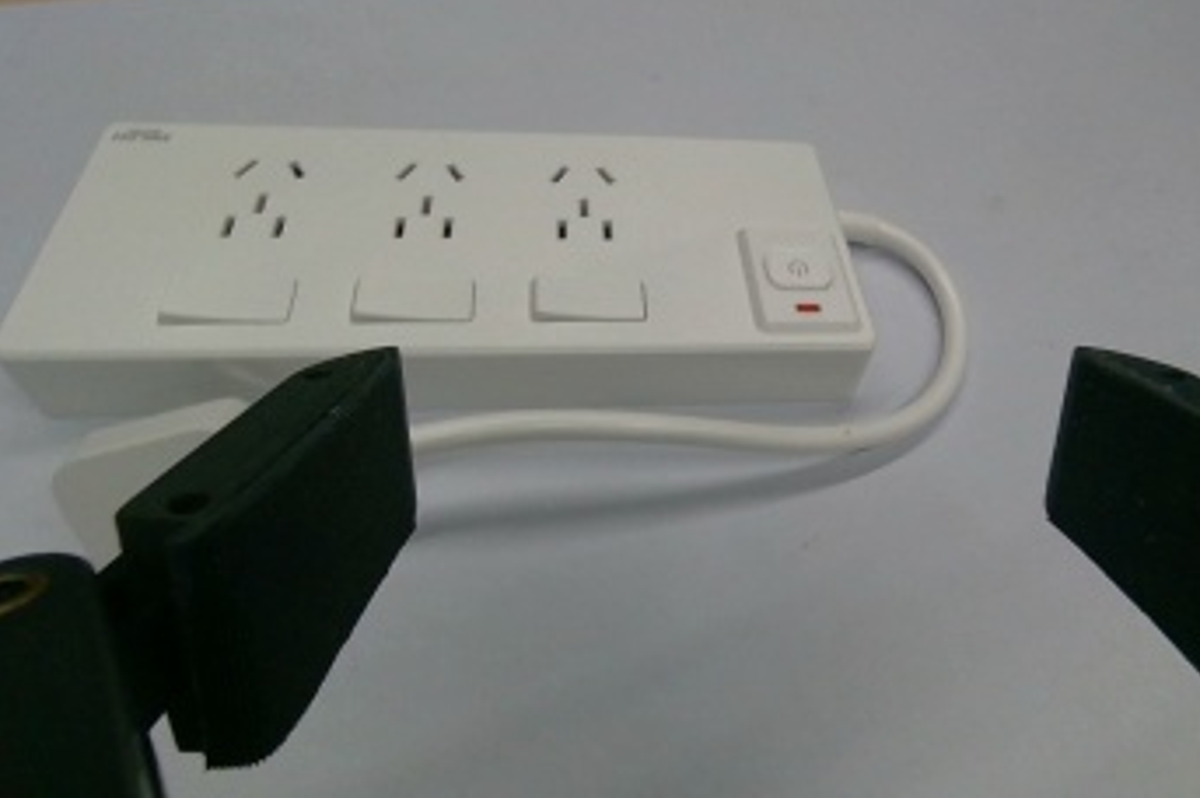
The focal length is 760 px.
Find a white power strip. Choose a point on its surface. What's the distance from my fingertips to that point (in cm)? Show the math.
Where the fingertips would meet: at (750, 392), depth ≈ 11.2 cm
White power strip: at (428, 257), depth ≈ 20.2 cm
Forward = object depth - fingertip depth = 20.2 - 11.2 = 9.0 cm
Right of the fingertips ≈ -7.7 cm
Down from the fingertips ≈ -3.4 cm
Total distance = √(forward² + right² + down²) = √(9.0² + (-7.7)² + (-3.4)²) = 12.3 cm
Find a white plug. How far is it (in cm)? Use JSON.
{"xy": [113, 467], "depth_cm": 14.6}
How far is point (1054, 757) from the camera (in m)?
0.169
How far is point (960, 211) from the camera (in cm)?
27.6
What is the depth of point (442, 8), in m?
0.315
